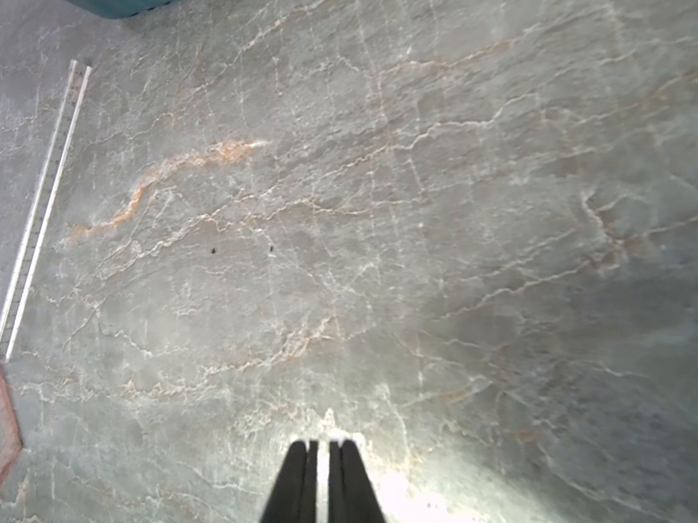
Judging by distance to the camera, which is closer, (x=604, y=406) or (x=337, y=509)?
(x=337, y=509)

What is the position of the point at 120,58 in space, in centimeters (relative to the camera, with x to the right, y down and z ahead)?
(-14.7, -12.2, 24.7)

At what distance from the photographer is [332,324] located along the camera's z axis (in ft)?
0.539

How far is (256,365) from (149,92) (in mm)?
163

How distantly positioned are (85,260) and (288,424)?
0.570ft

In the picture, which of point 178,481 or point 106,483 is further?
point 106,483

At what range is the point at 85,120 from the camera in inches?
10.29

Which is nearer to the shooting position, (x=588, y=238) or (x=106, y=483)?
(x=588, y=238)

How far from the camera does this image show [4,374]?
29.0 cm

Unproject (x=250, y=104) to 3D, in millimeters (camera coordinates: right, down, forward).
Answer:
(-48, -70, 191)

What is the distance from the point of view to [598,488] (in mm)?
124

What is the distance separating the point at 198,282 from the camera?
20.0 centimetres

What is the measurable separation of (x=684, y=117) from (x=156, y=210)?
0.222m

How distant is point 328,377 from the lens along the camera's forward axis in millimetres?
164

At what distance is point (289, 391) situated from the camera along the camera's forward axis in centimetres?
17.2

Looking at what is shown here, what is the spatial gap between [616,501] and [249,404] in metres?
0.130

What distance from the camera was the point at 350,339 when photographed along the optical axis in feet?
0.526

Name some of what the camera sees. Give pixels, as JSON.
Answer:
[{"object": "clear straight ruler", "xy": [43, 206]}]
